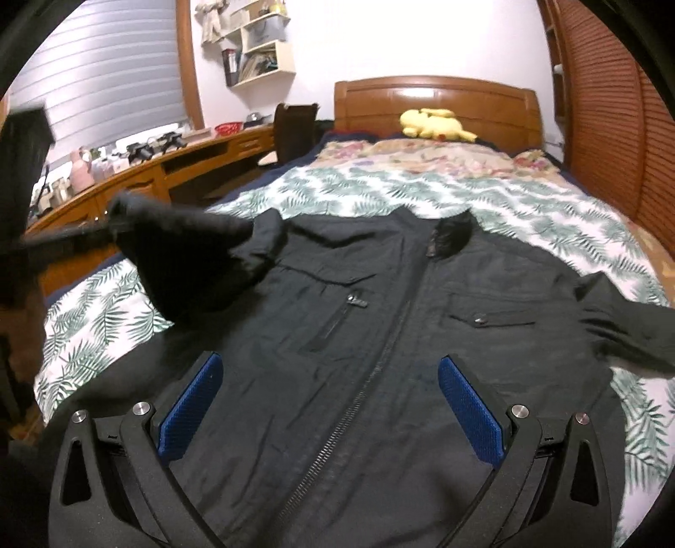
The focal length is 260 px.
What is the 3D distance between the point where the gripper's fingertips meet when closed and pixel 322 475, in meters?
0.094

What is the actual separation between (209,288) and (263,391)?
0.518ft

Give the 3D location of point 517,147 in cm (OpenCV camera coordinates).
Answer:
(118.8, -84.5, 117.5)

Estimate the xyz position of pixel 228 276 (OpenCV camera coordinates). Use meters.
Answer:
(-0.132, -0.004, 0.318)

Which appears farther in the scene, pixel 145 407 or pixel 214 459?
pixel 214 459

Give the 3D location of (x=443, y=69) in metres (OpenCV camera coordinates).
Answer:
(0.767, -1.424, 1.200)

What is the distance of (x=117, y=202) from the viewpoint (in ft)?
0.538

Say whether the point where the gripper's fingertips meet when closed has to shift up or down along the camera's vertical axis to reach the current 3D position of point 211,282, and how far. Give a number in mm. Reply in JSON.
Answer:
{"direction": "up", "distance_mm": 34}

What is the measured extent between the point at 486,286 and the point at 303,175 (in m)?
0.830

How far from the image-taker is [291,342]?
257 mm

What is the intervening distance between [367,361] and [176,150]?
4.675 feet

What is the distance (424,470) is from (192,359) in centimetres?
24.1

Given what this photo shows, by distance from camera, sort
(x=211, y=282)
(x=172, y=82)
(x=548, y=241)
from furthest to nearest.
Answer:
(x=172, y=82) > (x=548, y=241) > (x=211, y=282)

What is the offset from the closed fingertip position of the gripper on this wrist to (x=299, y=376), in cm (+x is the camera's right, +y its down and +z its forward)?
(-2.8, 4.9, 9.0)

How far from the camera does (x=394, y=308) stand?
0.294m

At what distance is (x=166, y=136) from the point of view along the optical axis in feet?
3.895

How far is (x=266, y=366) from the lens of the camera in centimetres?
23.0

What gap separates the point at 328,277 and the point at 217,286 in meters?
0.147

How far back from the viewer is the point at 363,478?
133 mm

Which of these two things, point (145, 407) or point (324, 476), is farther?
point (324, 476)

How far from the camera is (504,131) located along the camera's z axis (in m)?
1.169

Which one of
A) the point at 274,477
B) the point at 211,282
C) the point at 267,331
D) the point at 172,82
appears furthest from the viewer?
the point at 172,82

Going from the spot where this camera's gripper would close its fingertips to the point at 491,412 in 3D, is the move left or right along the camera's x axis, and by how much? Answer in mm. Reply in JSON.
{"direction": "right", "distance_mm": 51}

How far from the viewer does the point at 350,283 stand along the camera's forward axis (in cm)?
33.7

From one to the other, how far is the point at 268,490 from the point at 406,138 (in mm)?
1606

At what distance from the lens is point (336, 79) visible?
152.3 centimetres

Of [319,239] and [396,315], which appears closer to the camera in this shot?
[396,315]
